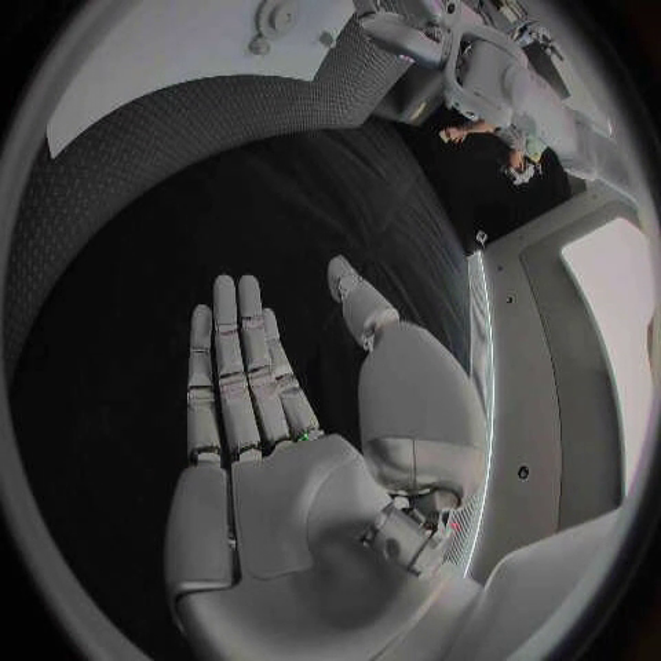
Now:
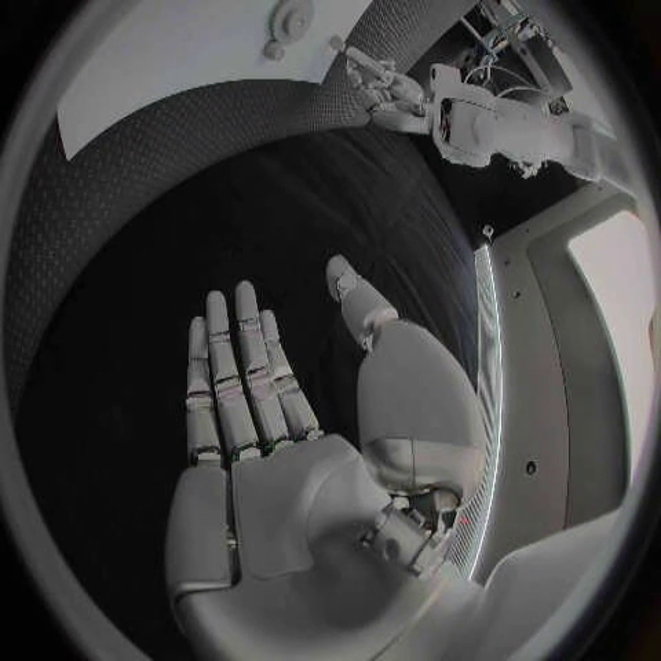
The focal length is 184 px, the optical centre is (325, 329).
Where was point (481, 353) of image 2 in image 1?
[472, 355]
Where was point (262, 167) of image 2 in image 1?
[251, 166]
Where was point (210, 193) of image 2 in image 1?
[197, 191]
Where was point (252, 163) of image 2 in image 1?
[241, 161]
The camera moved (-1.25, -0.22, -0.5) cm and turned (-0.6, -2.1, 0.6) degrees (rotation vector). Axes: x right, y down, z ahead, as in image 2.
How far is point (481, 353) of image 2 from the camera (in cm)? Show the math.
Same point in image 1: (472, 355)
Lens distortion: too large to triangulate
Depth ~ 157.0 cm
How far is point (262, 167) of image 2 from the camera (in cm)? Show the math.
Same point in image 1: (251, 166)
Lens distortion: too large to triangulate
Depth ~ 28.7 cm
